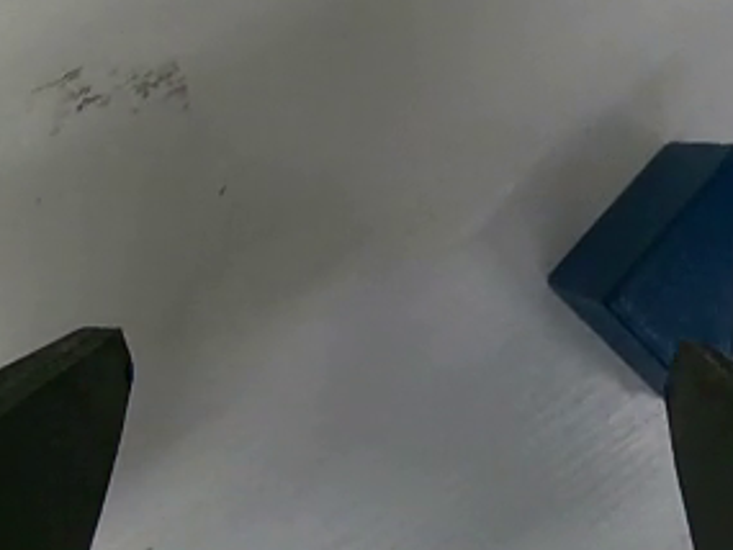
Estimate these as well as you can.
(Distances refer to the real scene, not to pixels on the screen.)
From point [315, 389], how far is point [178, 394]? Roughly is fine.
Roughly 3 cm.
the depth at point [399, 355]? Roughly is fine.
Roughly 21 cm.
Estimate the distance between the camera and point [45, 417]. Roughly is fine.
Roughly 12 cm.
Give the depth of point [495, 348] relative to the camera. Roughly is fine.
Roughly 21 cm.
Please estimate how far point [495, 348] lies from point [399, 355]. Roughly is fine.
Roughly 2 cm.
What's the distance from my viewpoint to point [381, 186]? Roughly is fine.
Roughly 20 cm.
camera to point [315, 389] distance pls
Roughly is fine.
Roughly 20 cm.
